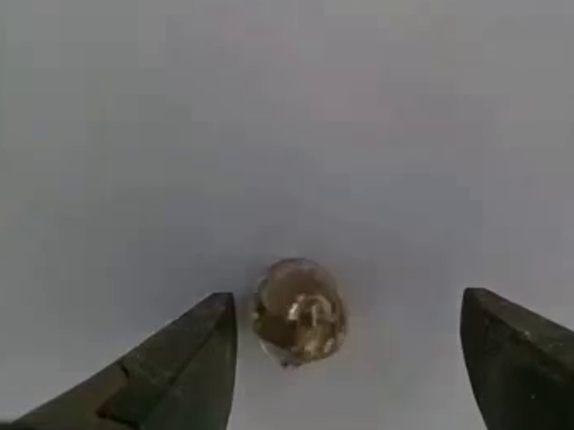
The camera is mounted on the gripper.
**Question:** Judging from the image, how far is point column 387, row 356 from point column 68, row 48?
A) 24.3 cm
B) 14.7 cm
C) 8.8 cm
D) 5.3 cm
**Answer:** C

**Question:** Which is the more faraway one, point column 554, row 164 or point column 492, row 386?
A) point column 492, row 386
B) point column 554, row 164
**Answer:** B

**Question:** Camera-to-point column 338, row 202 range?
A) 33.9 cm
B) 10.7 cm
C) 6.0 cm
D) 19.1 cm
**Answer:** B

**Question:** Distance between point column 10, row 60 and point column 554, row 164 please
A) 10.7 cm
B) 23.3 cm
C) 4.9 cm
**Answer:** A

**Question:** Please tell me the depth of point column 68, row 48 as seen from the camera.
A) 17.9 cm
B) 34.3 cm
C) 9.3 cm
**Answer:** C

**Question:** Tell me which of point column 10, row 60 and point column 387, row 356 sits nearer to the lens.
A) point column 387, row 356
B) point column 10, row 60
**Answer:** B

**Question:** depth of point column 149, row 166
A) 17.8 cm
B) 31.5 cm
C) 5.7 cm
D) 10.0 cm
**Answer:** D

